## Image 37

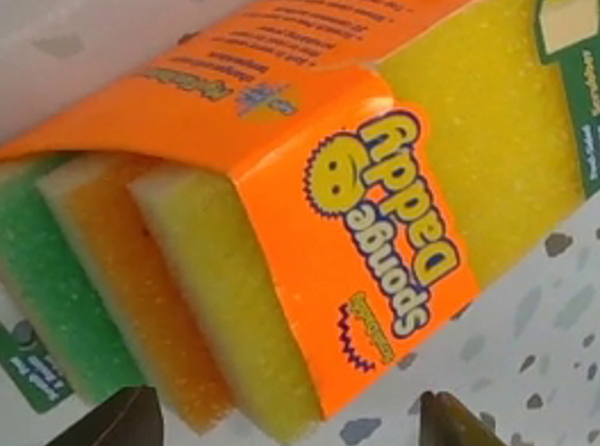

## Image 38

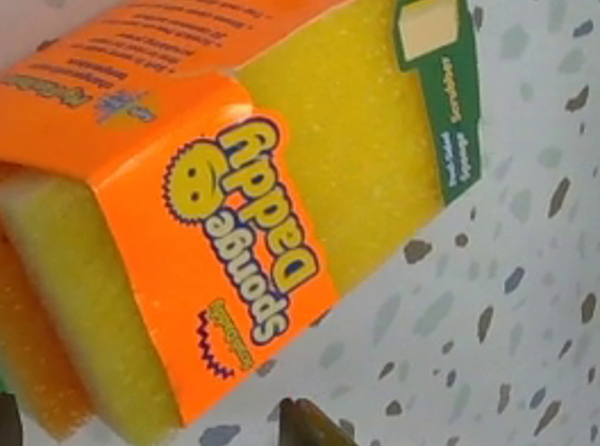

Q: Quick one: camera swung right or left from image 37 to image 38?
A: right
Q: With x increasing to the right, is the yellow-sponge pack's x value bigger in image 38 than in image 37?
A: no
